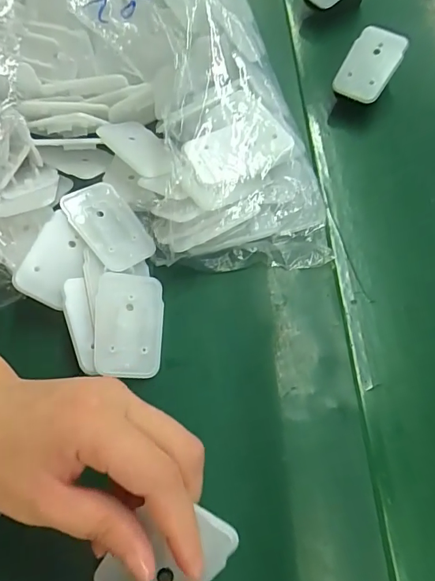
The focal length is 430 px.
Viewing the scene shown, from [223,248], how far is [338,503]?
0.174m

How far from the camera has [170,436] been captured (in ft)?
0.604

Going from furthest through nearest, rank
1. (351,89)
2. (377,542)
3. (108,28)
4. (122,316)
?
(351,89) > (108,28) > (122,316) > (377,542)

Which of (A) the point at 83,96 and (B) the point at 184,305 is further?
(A) the point at 83,96

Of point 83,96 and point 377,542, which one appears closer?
point 377,542

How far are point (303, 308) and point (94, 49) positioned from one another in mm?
258

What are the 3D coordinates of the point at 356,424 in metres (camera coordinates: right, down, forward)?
(0.084, 0.081, 0.262)

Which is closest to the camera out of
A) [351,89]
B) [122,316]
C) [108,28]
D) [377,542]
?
[377,542]

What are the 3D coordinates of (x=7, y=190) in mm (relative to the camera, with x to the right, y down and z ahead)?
(-155, -74, 317)

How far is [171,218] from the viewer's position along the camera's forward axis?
0.300 m

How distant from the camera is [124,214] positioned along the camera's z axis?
0.319 meters

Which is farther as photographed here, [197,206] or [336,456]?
[197,206]

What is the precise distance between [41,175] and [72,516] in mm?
251

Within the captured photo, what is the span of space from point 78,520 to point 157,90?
0.960 feet

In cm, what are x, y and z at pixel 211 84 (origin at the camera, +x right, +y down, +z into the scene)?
(-0.5, -15.5, 32.5)

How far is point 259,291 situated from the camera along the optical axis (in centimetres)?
30.4

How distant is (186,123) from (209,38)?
0.064 m

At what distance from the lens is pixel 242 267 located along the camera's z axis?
314 mm

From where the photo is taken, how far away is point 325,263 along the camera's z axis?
310 millimetres

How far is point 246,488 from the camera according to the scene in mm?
251

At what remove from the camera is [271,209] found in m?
0.301

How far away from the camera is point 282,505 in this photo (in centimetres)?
24.4

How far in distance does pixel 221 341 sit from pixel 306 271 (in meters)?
0.081
